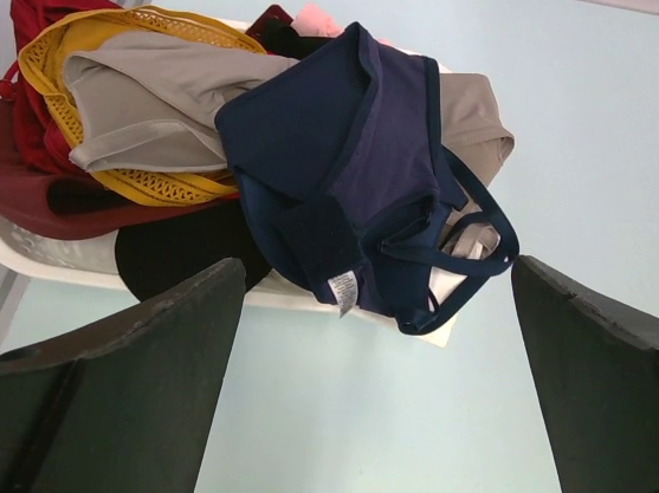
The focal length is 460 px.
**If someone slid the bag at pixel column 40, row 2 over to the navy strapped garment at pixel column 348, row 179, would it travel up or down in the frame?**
Down.

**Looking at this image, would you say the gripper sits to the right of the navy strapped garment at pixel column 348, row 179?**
Yep.

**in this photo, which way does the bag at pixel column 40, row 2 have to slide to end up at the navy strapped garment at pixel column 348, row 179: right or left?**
Right.

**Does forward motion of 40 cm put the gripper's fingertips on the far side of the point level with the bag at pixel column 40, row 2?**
Yep.

